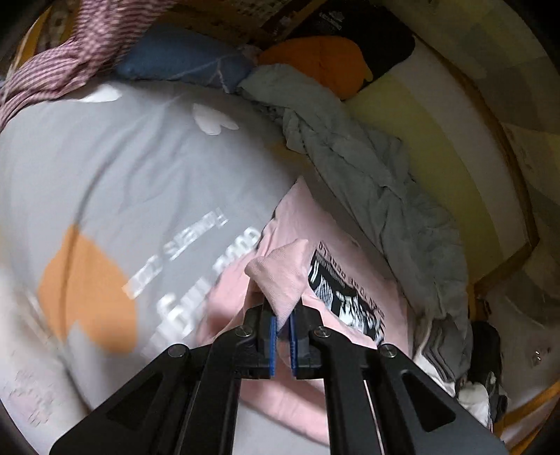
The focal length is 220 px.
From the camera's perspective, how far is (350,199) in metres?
0.63

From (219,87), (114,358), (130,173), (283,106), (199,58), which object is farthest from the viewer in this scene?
(283,106)

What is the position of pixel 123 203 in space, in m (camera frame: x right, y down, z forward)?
(-0.160, -0.033, 0.178)

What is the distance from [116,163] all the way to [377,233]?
0.65 meters

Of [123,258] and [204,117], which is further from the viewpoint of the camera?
[204,117]

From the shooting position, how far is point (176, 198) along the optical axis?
0.23 metres

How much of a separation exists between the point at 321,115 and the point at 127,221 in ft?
2.11

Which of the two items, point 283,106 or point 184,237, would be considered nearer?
point 184,237

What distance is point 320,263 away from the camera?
0.36m

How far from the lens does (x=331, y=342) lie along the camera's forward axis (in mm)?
72

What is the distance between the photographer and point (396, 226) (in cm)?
61.0

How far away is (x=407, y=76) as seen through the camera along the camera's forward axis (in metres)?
0.70

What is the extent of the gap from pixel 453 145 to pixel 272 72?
3.100 feet

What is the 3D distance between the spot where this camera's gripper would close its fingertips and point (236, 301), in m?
0.10

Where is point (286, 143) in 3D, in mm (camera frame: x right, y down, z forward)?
(20, -257, 563)

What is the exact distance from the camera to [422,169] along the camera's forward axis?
2.924ft

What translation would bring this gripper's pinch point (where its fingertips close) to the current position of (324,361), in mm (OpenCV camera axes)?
(16, 10, -64)

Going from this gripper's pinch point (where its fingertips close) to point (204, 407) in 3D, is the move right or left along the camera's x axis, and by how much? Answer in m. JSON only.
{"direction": "left", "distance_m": 0.020}

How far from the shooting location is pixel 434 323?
465 mm

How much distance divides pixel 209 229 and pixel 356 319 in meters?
0.28

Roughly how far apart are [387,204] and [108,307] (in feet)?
2.36

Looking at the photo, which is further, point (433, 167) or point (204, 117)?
point (433, 167)

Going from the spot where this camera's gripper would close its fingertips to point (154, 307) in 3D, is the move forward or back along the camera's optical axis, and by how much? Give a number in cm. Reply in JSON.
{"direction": "forward", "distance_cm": 2.7}

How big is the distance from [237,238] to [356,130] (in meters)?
0.67

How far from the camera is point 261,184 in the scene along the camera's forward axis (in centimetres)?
37.2

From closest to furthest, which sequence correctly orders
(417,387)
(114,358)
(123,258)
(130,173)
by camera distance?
1. (417,387)
2. (114,358)
3. (123,258)
4. (130,173)

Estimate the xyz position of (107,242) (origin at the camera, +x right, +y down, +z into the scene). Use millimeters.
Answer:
(-158, 5, 152)
